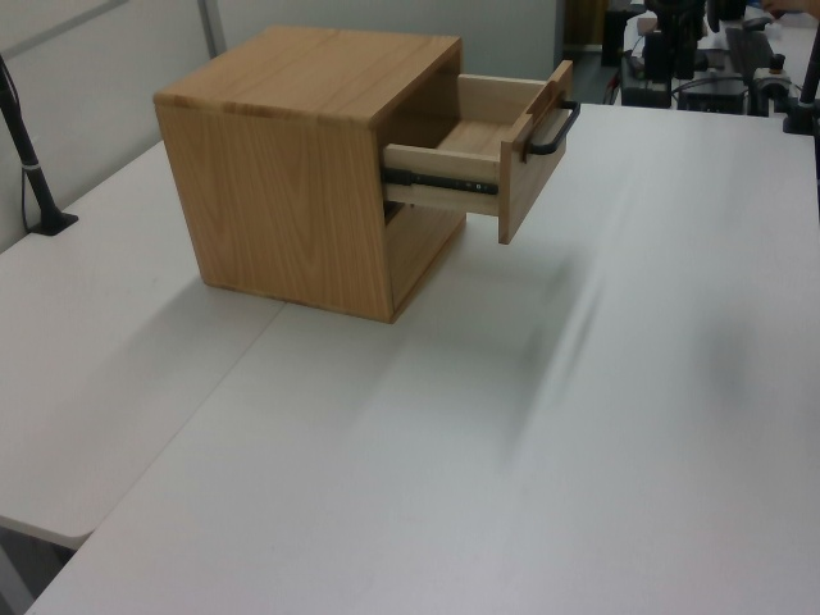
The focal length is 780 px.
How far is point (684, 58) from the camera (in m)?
1.04
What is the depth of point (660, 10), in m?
0.94
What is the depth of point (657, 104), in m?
0.99
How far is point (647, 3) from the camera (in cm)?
95.5
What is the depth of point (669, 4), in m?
0.93
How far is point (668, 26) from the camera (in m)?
0.95
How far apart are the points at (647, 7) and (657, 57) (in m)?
0.07
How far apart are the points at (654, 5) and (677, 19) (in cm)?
3.3
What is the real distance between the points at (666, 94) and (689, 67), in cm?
9.3
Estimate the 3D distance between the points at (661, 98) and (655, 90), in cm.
1.3
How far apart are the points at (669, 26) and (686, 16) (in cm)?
4.7
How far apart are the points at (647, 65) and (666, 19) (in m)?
0.06
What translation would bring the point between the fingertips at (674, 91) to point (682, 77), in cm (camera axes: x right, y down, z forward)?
2.0, -2.7, 2.8
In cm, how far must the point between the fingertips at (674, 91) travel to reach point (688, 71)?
4.5
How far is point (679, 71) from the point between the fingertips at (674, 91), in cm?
4.5
